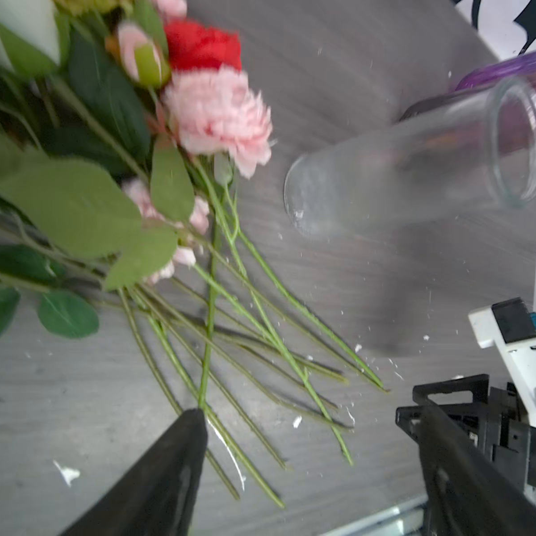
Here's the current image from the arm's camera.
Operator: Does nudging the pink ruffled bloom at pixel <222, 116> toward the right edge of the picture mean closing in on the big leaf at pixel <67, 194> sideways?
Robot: No.
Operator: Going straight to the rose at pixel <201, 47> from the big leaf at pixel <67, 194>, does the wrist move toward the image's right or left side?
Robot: Right.
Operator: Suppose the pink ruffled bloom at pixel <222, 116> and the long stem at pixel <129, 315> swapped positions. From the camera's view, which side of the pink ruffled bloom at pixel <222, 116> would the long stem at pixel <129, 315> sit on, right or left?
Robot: Right.
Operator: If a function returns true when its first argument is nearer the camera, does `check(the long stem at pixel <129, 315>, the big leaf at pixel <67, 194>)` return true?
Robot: No.
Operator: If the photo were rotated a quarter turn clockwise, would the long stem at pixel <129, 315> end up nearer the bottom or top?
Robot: Top.
